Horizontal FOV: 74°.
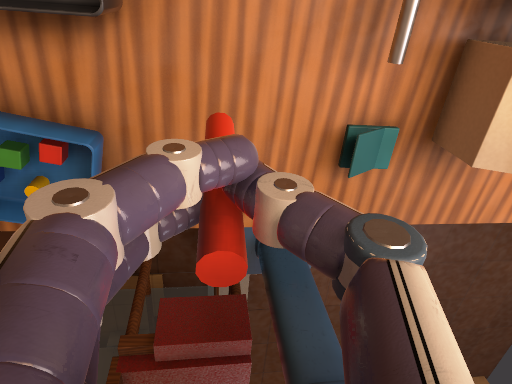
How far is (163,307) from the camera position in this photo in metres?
1.22

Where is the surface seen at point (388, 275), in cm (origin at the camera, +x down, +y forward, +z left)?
(1.8, 7.3, -2.9)

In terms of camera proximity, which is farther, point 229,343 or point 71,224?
point 229,343

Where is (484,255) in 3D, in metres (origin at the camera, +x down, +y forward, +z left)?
(0.357, 1.909, -1.285)

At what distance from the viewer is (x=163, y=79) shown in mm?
385

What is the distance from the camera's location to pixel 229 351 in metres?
1.15

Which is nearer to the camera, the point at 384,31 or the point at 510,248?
the point at 384,31

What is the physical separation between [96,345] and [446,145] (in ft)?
1.54

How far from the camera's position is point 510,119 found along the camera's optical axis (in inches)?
14.35

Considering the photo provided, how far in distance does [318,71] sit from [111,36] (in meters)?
0.23

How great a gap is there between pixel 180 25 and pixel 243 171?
312 mm

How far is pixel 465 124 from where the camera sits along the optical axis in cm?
40.7

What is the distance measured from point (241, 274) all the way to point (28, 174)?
1.373 ft

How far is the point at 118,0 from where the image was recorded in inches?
12.64

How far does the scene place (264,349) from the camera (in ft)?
6.82

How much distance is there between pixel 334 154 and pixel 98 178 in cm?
41.1

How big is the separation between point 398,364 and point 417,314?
0.01 metres

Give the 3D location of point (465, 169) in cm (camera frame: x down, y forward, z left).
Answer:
(-3.3, 50.5, -31.2)

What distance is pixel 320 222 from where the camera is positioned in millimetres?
93

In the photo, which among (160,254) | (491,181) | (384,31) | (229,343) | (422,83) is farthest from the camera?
(160,254)

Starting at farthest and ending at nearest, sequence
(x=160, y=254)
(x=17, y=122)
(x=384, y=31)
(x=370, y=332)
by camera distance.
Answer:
(x=160, y=254) → (x=384, y=31) → (x=17, y=122) → (x=370, y=332)

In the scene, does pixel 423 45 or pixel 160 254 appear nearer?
pixel 423 45

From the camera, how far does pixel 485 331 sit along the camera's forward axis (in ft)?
7.55
